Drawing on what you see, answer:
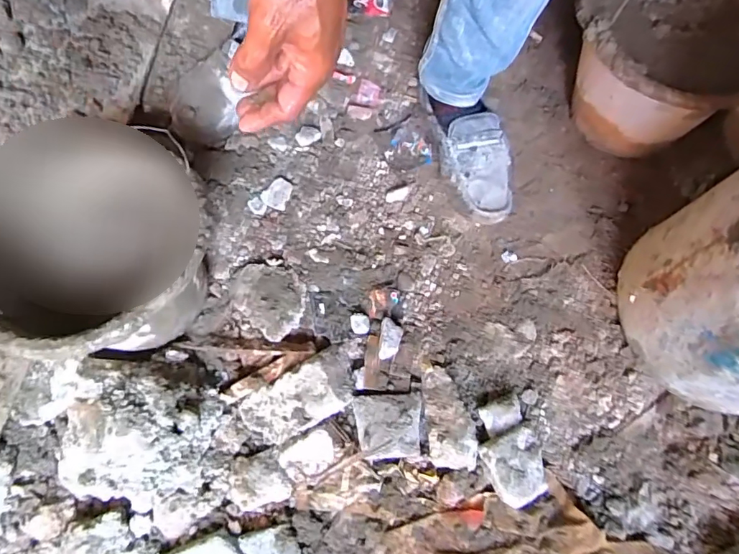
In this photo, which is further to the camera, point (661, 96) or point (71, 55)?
point (71, 55)

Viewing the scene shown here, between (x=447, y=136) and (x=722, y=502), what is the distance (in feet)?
1.815

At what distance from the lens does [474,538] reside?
0.544 metres

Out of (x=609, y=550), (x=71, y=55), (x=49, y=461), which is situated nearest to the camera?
(x=609, y=550)

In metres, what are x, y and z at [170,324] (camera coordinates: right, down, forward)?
(-0.236, 0.056, 0.560)

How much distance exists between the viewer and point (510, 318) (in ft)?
2.001

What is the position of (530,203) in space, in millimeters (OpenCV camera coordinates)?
(230, -105, 674)

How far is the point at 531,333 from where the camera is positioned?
605 mm

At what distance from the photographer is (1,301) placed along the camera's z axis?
1.440 feet

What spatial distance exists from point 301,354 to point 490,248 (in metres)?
0.293

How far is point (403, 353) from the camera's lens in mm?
599

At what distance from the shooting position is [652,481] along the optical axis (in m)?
0.556

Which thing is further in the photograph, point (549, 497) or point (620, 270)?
point (620, 270)

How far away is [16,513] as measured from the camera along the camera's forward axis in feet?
1.850

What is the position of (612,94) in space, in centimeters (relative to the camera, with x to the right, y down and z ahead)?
(31.3, -23.6, 60.8)

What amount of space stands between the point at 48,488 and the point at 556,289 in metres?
0.684

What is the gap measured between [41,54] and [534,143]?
0.730 metres

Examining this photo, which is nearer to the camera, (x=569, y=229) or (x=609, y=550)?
(x=609, y=550)

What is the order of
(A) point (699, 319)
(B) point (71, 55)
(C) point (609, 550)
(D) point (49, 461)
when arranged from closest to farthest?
(A) point (699, 319) < (C) point (609, 550) < (D) point (49, 461) < (B) point (71, 55)

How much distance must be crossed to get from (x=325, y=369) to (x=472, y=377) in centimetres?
18.2

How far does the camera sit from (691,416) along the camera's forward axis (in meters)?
0.569

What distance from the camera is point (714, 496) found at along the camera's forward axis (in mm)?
546

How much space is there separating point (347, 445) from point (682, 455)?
0.399 metres
